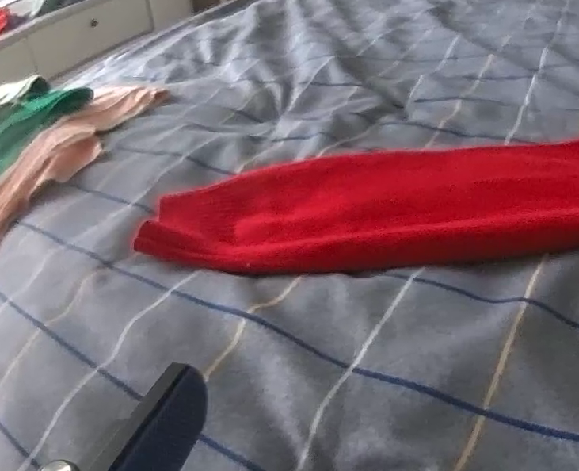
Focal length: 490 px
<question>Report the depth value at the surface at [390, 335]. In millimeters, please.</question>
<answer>181 millimeters.</answer>
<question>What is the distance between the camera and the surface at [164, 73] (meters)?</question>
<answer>The camera is 0.565 meters from the surface at [164, 73].</answer>
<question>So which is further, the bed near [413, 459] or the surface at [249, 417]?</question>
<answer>The surface at [249, 417] is farther.</answer>
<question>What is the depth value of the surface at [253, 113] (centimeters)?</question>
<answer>Roughly 42.5 centimeters.</answer>
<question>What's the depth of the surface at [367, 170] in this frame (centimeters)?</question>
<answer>The surface at [367, 170] sits about 27.2 centimeters away.</answer>
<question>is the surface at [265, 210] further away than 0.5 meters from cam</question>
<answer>no</answer>
